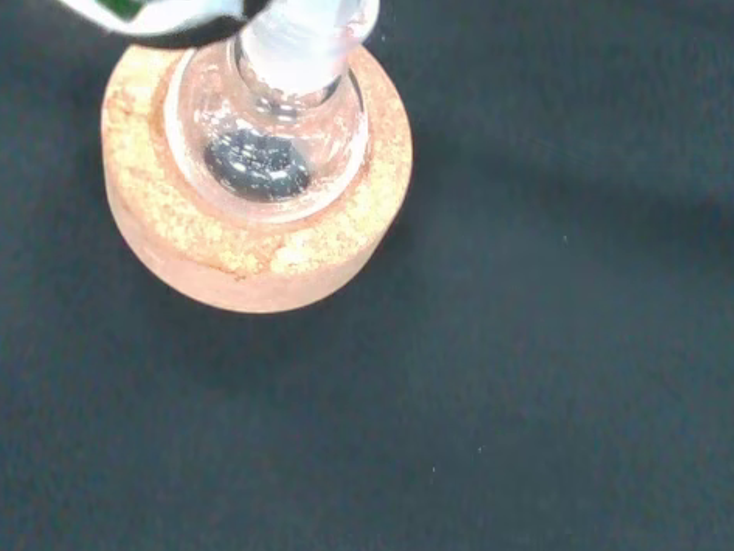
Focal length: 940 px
Operator: In terms of distance from the camera, does the spot at (446,24) exceed the spot at (230,252)? Yes or no?
Robot: yes
Operator: Compute the norm of the vector from the spot at (166,517) to the spot at (230,252). Tell me briefly.
Robot: Estimated: 6.8 centimeters.
Operator: I want the depth gap: how far behind the spot at (478,419) is the spot at (623,75)? Tell me briefly.
Robot: Just about 5.3 centimeters.
Operator: Order the spot at (699,371) and the spot at (166,517) by distance to the camera: which is closest? Answer in a sentence.
Robot: The spot at (166,517) is nearer.
Operator: Where along the depth axis is the spot at (371,512), counting from the camera? Answer in a sentence.
Robot: The camera is 24.7 centimeters from the spot at (371,512).
